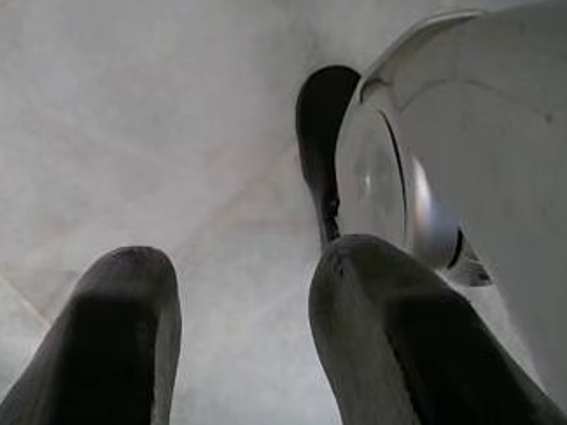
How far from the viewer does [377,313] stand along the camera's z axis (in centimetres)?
7.8

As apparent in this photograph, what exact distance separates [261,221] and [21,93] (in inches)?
9.99

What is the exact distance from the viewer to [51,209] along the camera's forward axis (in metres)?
0.653

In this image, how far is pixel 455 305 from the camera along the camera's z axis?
79 mm

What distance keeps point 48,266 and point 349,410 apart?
2.024 feet

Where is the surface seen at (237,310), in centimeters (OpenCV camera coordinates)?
(-4.4, 9.2, 66.5)

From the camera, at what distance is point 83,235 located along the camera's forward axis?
0.656m

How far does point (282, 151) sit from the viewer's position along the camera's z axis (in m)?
0.653

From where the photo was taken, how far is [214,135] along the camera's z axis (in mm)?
651

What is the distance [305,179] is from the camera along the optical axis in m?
0.650

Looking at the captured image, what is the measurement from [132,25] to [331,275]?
590mm

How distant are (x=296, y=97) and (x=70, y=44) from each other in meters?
0.213

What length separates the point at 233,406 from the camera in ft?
2.211

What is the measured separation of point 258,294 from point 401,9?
28.6 cm

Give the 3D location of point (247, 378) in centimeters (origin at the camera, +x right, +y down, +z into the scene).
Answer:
(-3.5, 15.7, 67.2)

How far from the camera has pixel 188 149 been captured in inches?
25.63

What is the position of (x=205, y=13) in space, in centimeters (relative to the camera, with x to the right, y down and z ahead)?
(-7.1, -18.0, 64.1)

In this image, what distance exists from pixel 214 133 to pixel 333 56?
0.415ft
